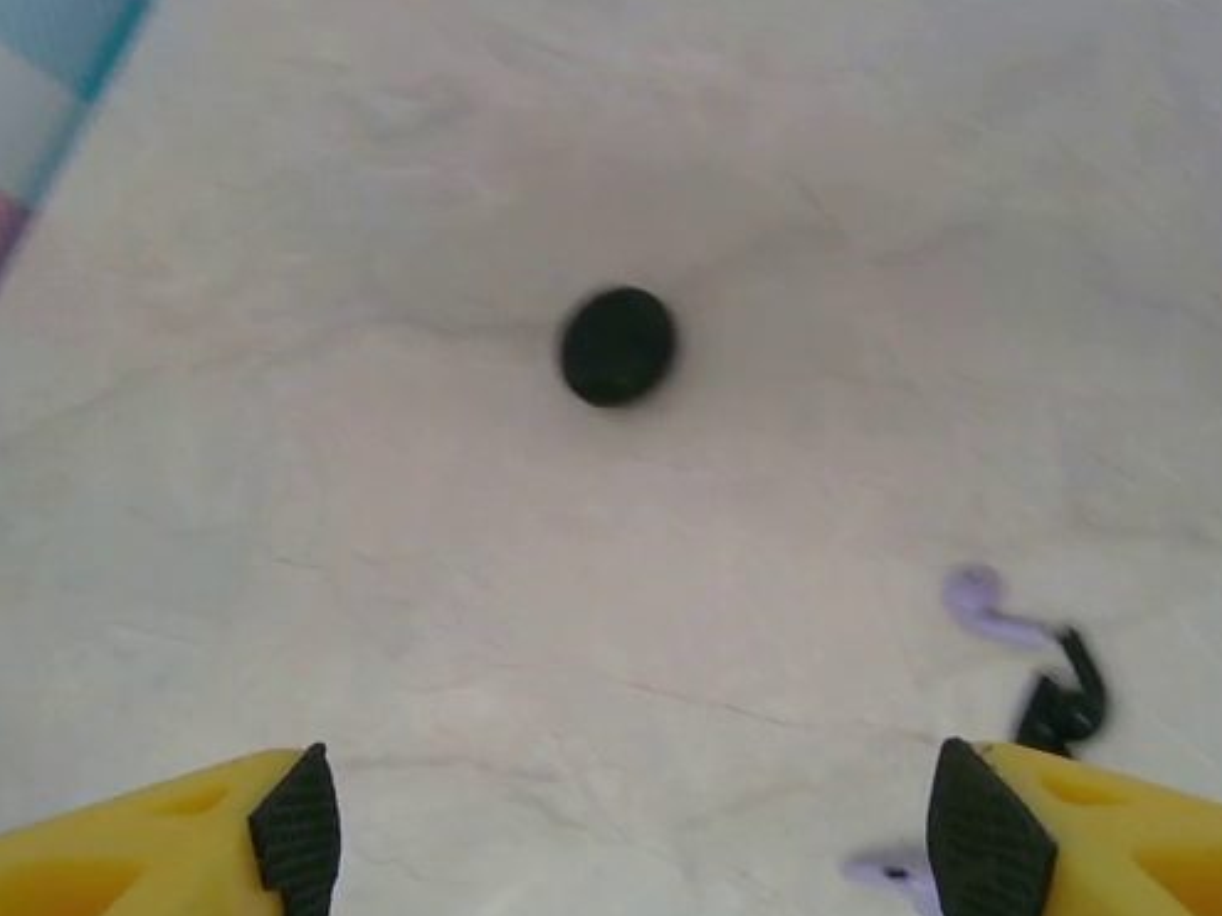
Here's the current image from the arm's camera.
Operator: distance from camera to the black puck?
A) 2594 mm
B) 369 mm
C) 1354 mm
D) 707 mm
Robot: B
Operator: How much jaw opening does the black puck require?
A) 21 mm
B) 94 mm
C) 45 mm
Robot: C
